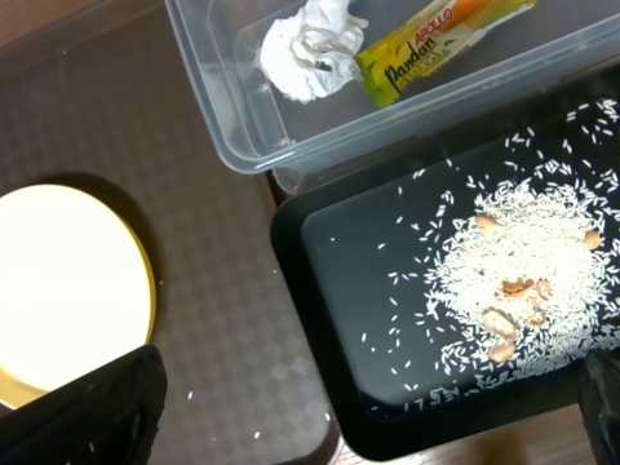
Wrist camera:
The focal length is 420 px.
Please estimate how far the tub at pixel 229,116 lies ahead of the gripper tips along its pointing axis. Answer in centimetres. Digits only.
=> 17.1
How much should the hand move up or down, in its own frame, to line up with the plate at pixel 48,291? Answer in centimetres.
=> 12.3 down
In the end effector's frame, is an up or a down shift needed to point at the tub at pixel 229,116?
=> up
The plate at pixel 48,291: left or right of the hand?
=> left
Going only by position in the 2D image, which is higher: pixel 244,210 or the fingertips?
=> Pixel 244,210.
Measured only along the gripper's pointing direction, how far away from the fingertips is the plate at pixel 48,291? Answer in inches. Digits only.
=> 8.9
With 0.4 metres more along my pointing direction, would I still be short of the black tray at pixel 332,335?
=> Nope.
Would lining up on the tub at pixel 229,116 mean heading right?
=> Nope.
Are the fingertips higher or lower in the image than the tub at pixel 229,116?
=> Lower.
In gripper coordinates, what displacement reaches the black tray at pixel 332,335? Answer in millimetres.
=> 27 left; 131 down; 182 forward
